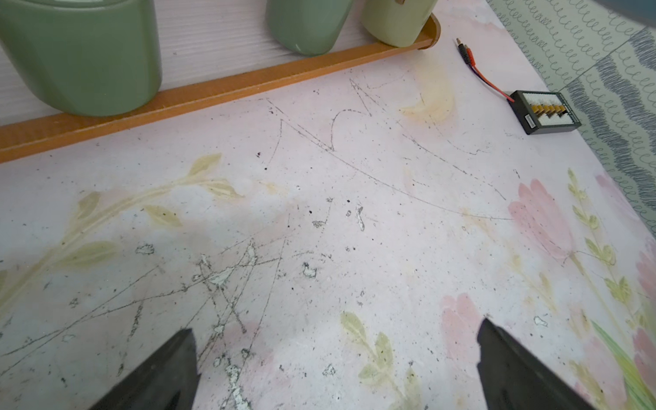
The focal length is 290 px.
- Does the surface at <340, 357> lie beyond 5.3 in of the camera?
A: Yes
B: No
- A: Yes
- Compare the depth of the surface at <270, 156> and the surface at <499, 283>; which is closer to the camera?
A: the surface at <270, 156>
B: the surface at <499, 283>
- A: the surface at <270, 156>
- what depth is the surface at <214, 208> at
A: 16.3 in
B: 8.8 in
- B: 8.8 in
